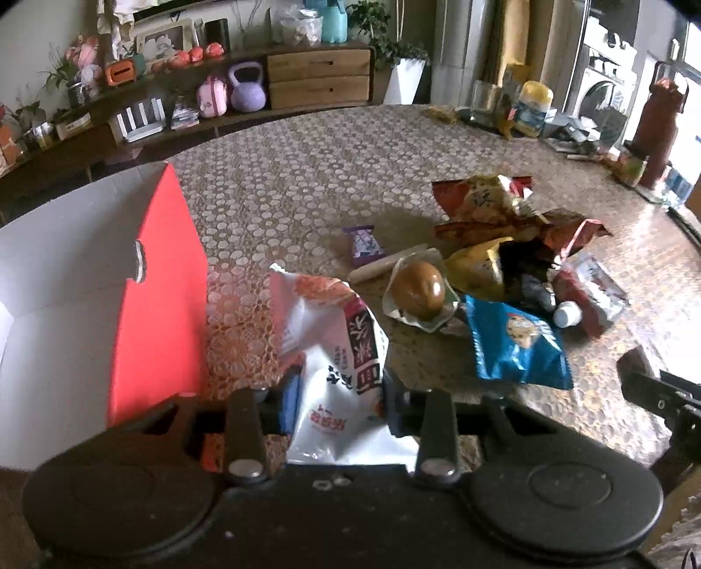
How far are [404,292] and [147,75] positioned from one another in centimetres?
175.3

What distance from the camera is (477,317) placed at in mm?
211

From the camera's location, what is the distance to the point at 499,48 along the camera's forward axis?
1.127 meters

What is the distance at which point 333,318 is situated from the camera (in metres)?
0.162

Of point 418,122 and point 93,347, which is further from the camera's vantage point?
point 418,122

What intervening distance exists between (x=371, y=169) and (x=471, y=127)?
275mm

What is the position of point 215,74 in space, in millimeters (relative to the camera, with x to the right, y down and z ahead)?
(-634, -1104, 1237)

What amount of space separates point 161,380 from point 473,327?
188mm

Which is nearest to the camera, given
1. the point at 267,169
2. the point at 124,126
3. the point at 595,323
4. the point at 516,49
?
the point at 595,323

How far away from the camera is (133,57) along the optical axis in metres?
1.018

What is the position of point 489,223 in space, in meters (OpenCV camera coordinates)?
(0.119, -0.061, 0.245)

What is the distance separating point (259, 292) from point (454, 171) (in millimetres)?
298

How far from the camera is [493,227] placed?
245 mm

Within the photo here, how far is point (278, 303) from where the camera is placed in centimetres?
17.6

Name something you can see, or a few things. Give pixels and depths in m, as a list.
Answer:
- wrapper (421, 286): 0.228 m
- small purple packet (363, 241): 0.284 m
- open red box (154, 296): 0.150 m
- white snack packet (337, 349): 0.151 m
- pale stick (385, 264): 0.266 m

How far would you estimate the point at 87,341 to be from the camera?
0.224 meters

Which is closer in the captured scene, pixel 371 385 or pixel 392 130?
pixel 371 385

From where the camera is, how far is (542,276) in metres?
0.240
